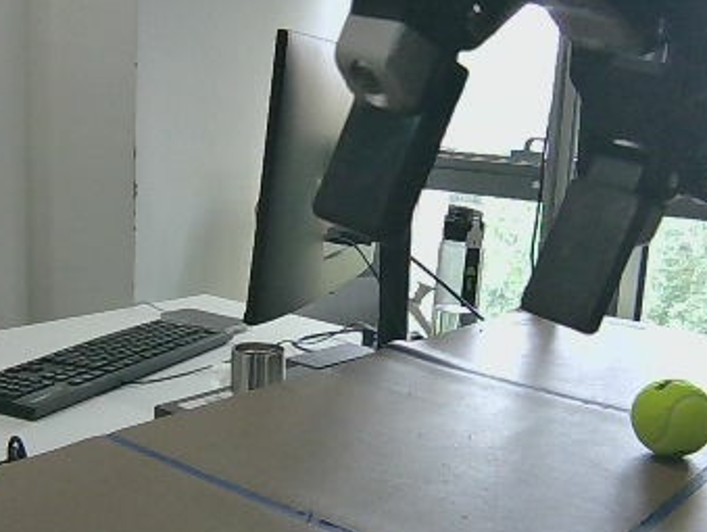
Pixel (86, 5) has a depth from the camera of 243 centimeters.
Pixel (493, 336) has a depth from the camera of 123 centimeters.
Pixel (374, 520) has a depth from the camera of 66 centimeters.
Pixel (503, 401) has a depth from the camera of 96 centimeters.
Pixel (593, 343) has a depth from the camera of 122 centimeters.
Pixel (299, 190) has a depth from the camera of 113 centimeters.
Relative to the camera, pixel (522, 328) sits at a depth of 128 centimeters.
